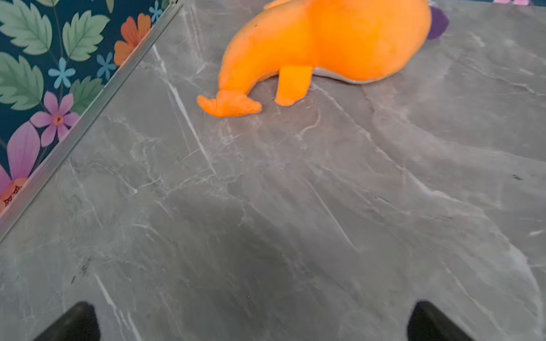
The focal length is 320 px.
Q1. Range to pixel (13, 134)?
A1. 31.5 centimeters

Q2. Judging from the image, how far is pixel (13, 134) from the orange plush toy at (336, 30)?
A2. 33.1 centimeters

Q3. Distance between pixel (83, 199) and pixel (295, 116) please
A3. 19.9 centimeters

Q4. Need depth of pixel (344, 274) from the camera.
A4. 23.3 centimeters

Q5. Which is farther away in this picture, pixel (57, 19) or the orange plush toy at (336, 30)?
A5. Pixel (57, 19)

